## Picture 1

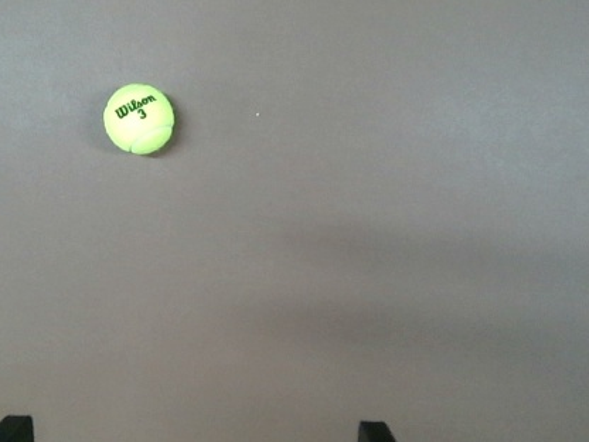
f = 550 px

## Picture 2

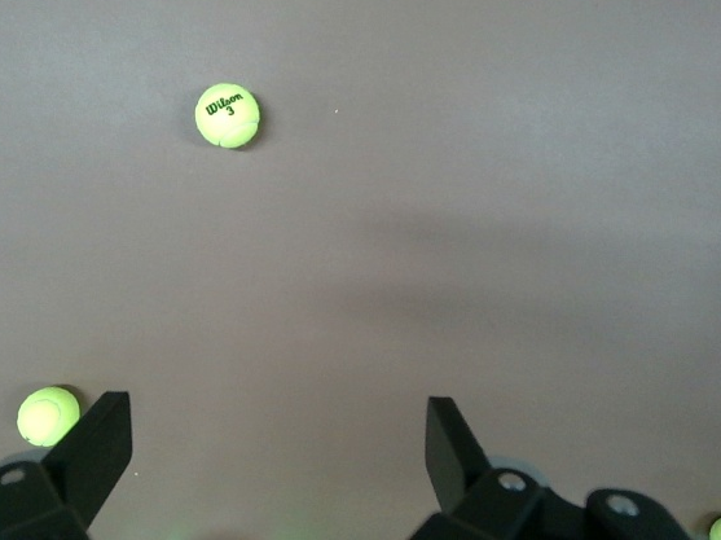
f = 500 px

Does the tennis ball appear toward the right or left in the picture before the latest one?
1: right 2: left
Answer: 2
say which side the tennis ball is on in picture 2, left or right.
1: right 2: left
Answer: 2
